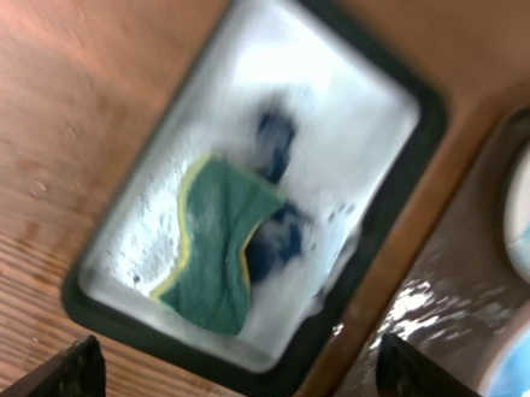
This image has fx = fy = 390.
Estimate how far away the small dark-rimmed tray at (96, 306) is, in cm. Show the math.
Physical span ≈ 29.4 cm
Edges: (166, 360), (363, 29)
Span in the image = √((363 − 166)² + (360 − 29)²) = 385 px
Depth = focal length × physical span / span in the image = 390 × 29.4 / 385 = 29.8 cm
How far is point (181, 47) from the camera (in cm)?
27.5
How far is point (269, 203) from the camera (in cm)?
27.6
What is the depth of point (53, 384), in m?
0.072
